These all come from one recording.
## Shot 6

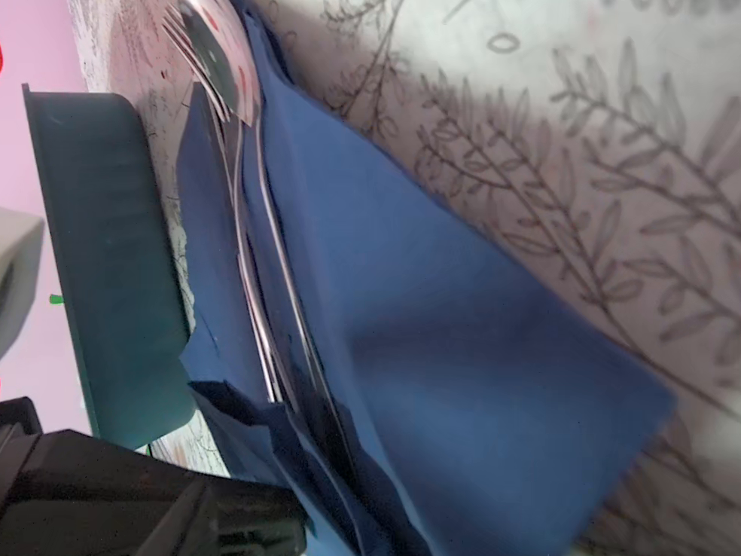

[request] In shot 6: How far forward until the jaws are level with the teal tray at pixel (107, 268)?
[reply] ~7.9 inches
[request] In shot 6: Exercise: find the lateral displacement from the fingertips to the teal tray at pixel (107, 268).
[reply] left 5.5 inches
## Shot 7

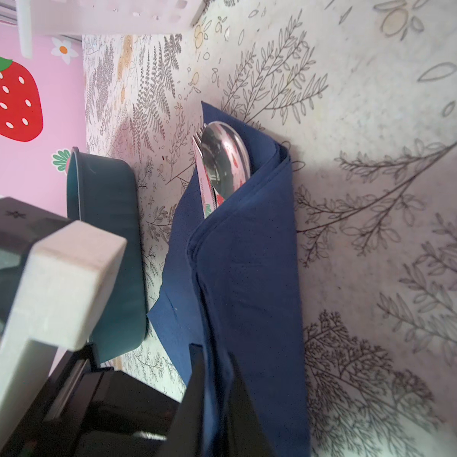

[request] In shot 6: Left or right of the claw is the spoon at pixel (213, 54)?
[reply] left
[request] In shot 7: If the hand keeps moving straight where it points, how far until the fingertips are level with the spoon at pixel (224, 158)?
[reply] ~3.3 inches
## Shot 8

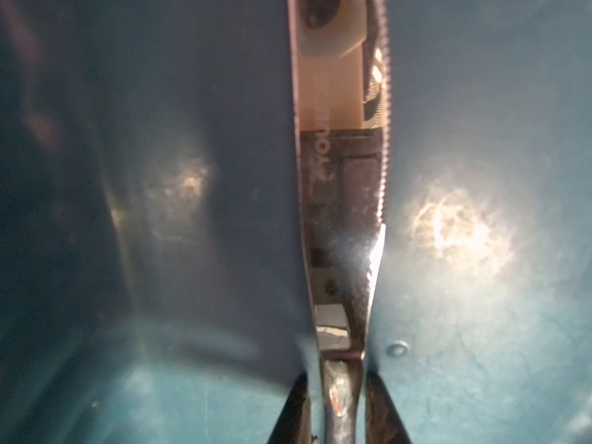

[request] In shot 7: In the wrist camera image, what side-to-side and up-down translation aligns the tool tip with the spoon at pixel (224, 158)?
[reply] right 0.3 inches, up 2.1 inches
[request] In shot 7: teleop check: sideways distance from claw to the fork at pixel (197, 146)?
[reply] left 0.4 inches
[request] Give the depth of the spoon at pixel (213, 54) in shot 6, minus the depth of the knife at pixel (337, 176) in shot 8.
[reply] 3.8 inches
